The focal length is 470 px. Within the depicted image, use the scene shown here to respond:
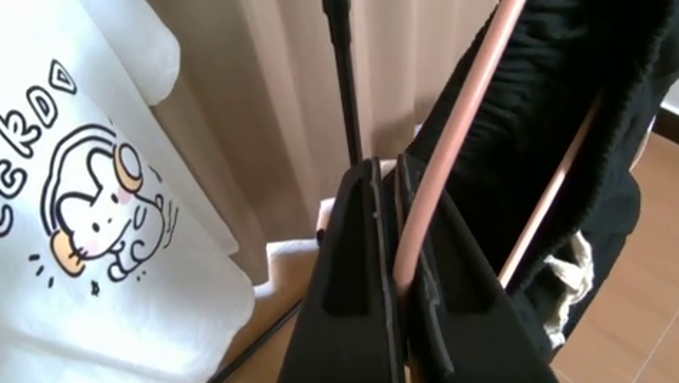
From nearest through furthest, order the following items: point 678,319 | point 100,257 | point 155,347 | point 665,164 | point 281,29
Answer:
point 100,257
point 155,347
point 281,29
point 678,319
point 665,164

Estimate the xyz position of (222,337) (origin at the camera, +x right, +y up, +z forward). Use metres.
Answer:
(-0.196, -0.247, 0.792)

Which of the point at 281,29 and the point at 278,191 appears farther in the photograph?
the point at 278,191

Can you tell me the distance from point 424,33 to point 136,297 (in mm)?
876

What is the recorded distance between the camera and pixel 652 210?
1.253 meters

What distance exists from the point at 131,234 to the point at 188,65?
336 mm

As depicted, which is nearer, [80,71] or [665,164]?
[80,71]

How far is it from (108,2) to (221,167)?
462 mm

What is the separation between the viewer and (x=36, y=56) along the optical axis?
413 millimetres

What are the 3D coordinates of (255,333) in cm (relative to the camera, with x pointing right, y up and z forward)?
(-20.9, -35.6, 117.8)

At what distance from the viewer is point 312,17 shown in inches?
34.03

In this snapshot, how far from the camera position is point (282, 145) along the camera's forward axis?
3.145ft

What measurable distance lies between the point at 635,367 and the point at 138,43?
1.171 metres

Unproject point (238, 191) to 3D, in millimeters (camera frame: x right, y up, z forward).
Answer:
(-221, 1, 1041)

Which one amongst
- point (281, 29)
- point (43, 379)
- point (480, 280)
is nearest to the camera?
point (480, 280)

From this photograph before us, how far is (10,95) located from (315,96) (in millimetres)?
689

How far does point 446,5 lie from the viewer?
1.123 metres

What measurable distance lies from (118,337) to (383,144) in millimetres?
921

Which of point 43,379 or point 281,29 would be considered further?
point 281,29

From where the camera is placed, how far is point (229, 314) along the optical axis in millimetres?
794

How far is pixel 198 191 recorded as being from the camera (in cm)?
75.1

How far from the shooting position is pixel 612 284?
1.143 metres

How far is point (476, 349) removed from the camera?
0.074 m
